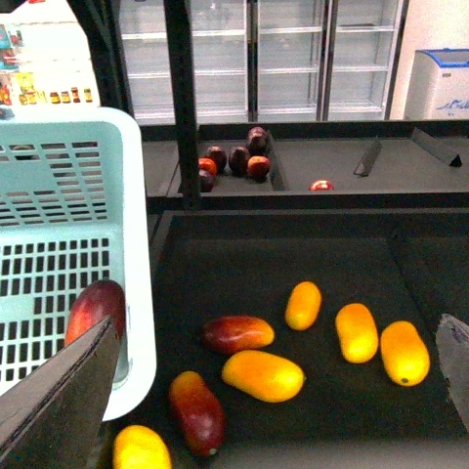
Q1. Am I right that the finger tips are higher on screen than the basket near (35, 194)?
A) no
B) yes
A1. A

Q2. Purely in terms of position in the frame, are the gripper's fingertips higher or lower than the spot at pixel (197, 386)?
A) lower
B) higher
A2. B

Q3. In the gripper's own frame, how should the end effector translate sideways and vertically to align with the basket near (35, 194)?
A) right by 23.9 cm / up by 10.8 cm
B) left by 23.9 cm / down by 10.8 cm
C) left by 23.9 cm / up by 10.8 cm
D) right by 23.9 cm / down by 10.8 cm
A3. B

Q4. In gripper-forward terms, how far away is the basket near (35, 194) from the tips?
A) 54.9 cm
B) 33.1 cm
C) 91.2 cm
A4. B

